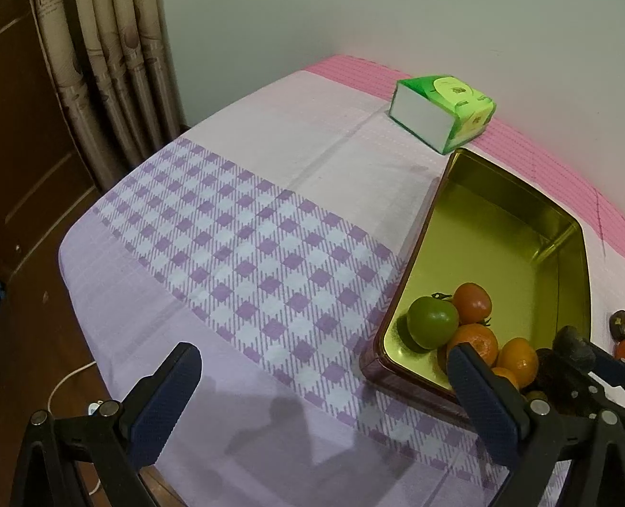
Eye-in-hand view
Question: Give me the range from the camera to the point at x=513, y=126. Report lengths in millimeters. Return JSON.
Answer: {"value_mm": 408}

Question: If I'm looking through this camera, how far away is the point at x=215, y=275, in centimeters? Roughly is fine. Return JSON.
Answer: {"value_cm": 22}

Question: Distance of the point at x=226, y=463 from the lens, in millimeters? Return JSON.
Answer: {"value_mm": 149}

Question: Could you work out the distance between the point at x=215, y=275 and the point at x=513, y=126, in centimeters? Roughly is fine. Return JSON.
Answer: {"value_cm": 54}

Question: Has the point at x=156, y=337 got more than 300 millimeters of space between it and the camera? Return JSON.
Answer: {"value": false}

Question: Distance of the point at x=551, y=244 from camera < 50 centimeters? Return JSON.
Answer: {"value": true}

